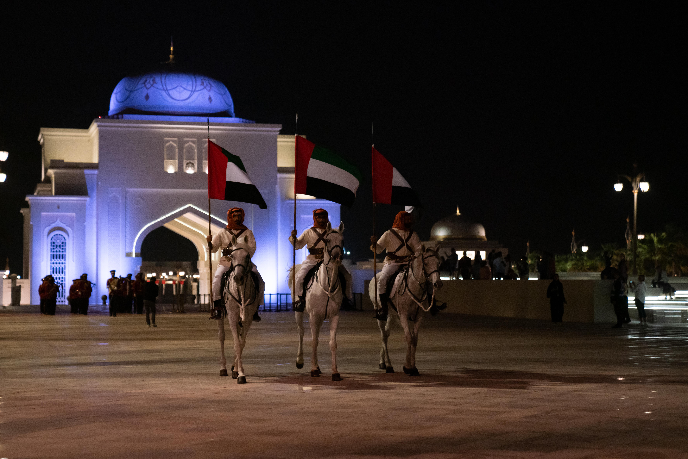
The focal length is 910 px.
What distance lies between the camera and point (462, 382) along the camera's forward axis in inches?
361

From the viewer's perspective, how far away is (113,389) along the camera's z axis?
347 inches

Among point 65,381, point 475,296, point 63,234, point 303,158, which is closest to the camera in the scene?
point 65,381

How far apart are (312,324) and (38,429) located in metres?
4.01

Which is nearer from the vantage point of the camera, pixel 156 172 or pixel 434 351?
pixel 434 351

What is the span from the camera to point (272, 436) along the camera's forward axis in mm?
6148

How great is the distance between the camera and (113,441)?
601 cm

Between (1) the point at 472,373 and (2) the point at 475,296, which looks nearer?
(1) the point at 472,373

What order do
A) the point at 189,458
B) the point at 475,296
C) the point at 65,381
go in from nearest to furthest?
1. the point at 189,458
2. the point at 65,381
3. the point at 475,296

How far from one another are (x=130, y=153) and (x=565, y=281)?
895 inches

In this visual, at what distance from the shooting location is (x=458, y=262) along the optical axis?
32156 mm

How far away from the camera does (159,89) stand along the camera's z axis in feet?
134

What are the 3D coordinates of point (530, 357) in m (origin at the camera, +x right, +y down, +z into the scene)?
(2.54, 1.74, 12.39)

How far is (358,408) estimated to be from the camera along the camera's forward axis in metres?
7.39

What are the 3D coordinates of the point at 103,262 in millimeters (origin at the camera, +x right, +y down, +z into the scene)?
(-10117, 1402, 38281)

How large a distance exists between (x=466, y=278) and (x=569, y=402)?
2286 centimetres

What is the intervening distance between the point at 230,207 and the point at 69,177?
698cm

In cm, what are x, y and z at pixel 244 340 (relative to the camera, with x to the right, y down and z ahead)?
(-108, 120, 984)

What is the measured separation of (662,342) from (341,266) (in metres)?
7.51

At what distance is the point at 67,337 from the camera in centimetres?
1761

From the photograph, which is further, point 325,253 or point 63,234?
point 63,234

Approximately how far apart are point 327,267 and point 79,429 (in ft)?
12.8

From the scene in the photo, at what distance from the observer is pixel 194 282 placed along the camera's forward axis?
4306cm
